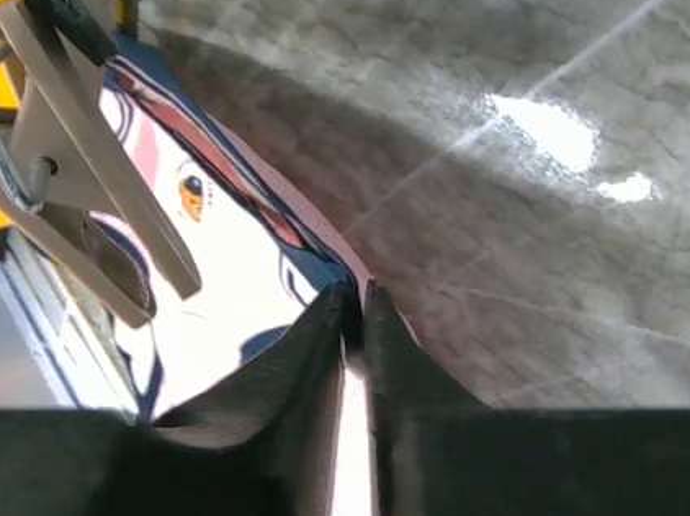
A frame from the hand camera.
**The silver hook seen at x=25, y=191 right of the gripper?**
no

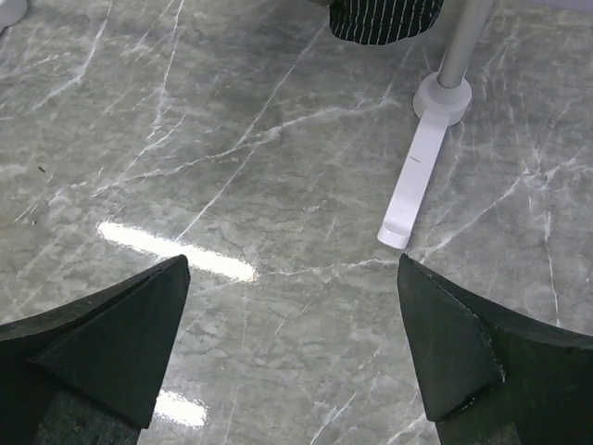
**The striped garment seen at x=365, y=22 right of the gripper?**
yes

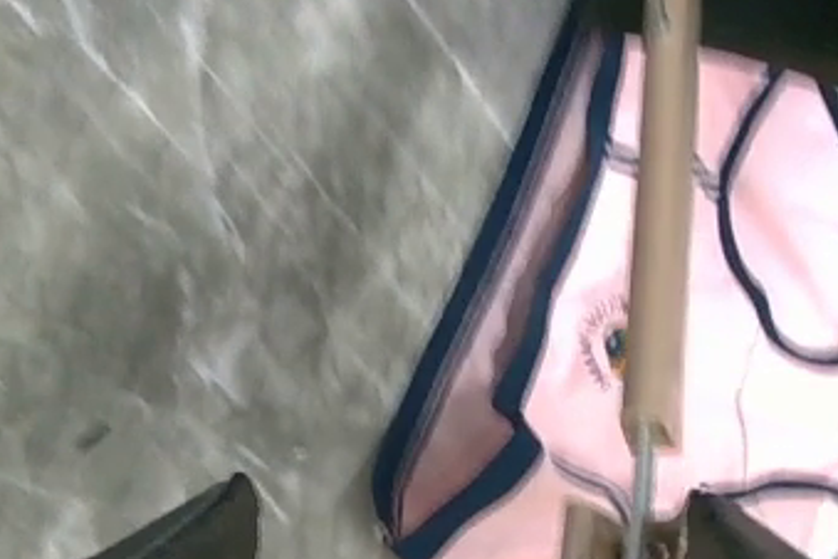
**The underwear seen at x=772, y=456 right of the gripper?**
yes

